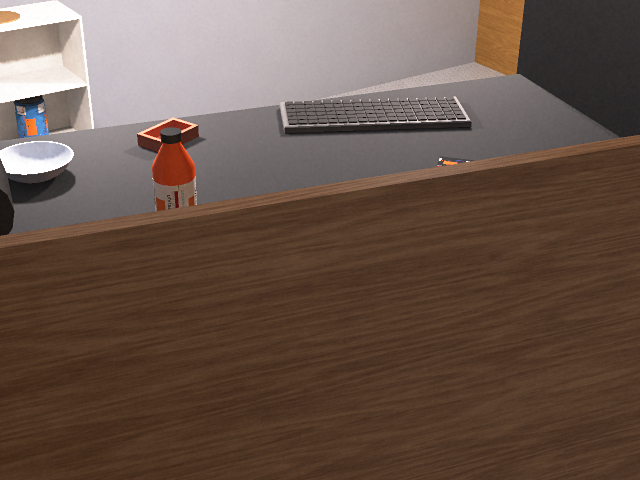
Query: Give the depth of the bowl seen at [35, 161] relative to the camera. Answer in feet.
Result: 5.6 feet
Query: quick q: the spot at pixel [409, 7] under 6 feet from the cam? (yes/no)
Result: No
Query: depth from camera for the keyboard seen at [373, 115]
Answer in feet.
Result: 6.1 feet
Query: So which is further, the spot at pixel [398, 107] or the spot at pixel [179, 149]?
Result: The spot at pixel [398, 107]
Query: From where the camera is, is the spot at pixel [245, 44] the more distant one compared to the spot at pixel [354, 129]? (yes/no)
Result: Yes
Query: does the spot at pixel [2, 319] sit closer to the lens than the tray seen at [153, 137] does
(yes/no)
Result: Yes
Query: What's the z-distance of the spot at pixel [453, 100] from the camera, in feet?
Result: 6.4 feet
